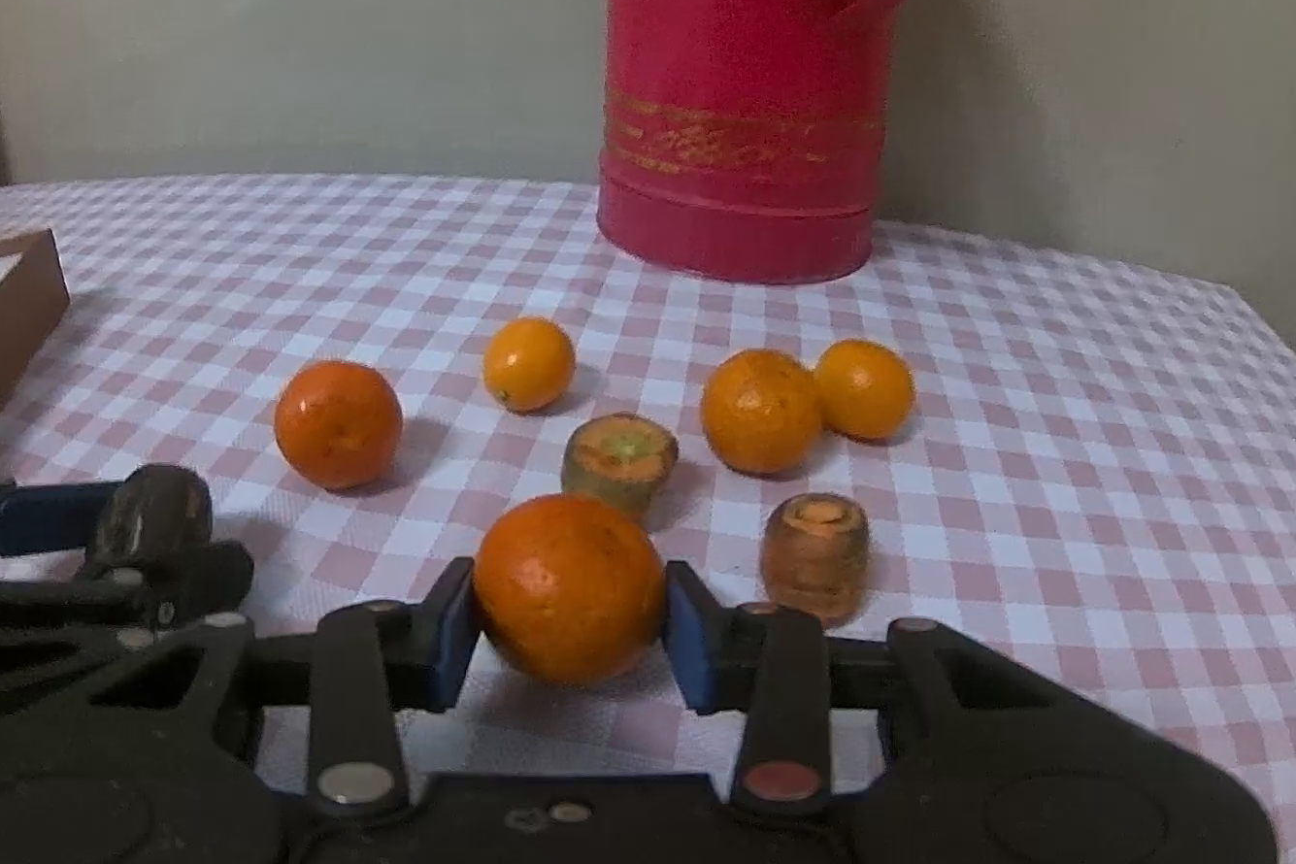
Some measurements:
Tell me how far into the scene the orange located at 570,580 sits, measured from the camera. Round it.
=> 12 cm
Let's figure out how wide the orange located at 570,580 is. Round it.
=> 3 cm
